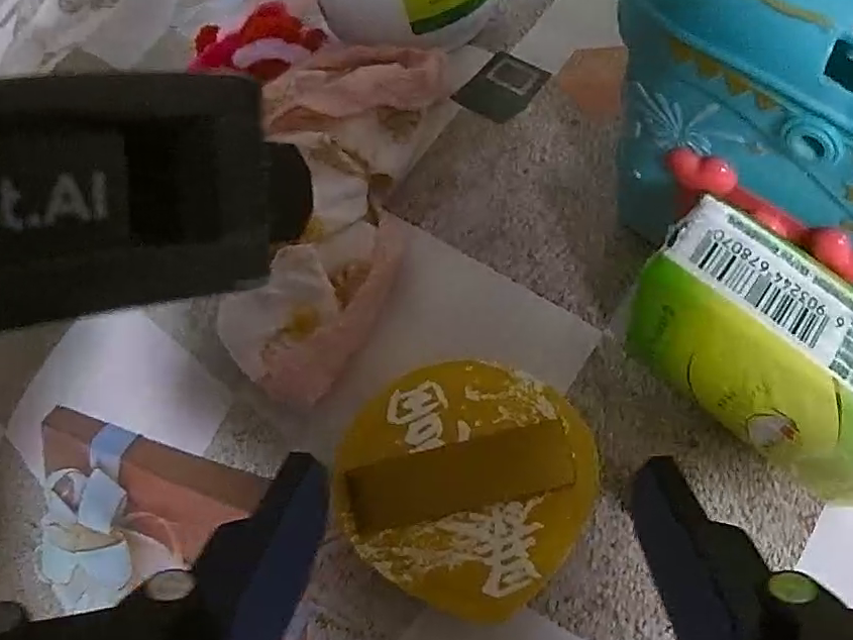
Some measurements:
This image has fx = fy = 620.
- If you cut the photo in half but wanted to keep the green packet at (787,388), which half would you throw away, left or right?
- left
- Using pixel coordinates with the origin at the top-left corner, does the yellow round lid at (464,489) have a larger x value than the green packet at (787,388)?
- no
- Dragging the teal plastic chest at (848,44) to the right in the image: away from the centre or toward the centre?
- away from the centre
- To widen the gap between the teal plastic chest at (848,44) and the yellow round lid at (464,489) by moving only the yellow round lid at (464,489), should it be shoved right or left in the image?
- left
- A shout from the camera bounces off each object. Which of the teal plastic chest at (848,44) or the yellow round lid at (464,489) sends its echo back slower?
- the yellow round lid
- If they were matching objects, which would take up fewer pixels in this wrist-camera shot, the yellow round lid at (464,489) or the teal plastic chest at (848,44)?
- the yellow round lid
